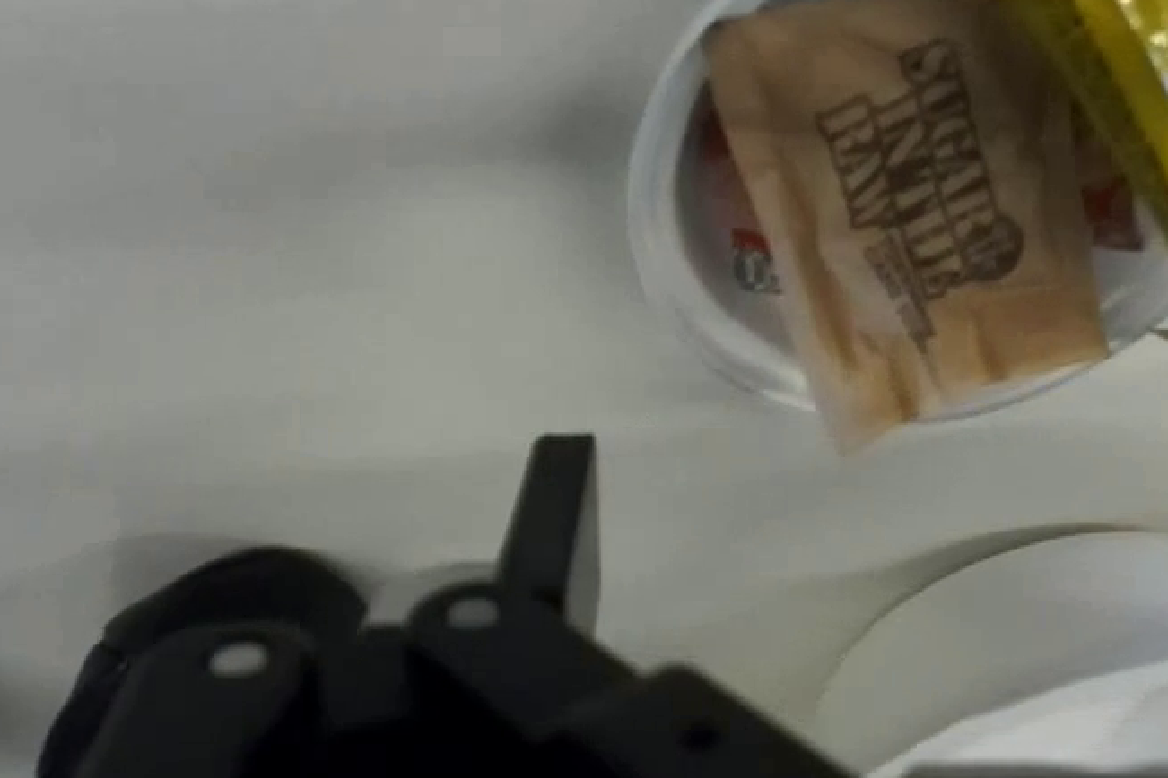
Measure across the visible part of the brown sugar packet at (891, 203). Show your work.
True size ~ 4.4 cm
Edges: (765, 243), (1075, 146)
Size in the image = sqrt((1075 - 765)**2 + (243 - 146)**2) = 325 px
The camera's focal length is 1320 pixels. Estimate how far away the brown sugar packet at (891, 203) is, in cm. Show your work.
Depth = focal length * true size / size in the image = 1320 * 4.4 / 325 = 17.9 cm
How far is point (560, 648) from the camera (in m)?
0.11
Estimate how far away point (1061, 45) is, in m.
0.16
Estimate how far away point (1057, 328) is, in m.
0.19
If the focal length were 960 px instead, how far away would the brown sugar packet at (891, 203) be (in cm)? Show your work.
Depth = focal length * true size / size in the image = 960 * 4.4 / 325 = 13.0 cm
